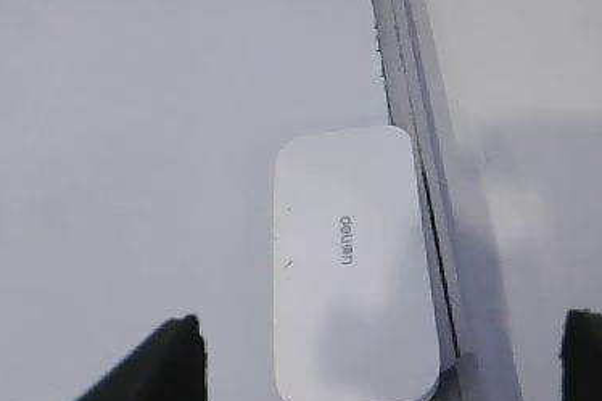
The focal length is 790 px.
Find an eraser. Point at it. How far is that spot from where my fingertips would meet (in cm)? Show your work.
Where the fingertips would meet: pixel (379, 365), depth ~ 12.1 cm
Eraser: pixel (353, 272), depth ~ 29.2 cm
Forward = object depth - fingertip depth = 29.2 - 12.1 = 17.1 cm
Right of the fingertips ~ -1.1 cm
Down from the fingertips ~ 0.2 cm
Distance = sqrt(forward**2 + right**2 + down**2) = sqrt(17.1**2 + (-1.1)**2 + 0.2**2) = 17.1 cm
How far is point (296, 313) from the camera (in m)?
0.284
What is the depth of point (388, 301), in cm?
28.3
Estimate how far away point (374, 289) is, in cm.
28.7
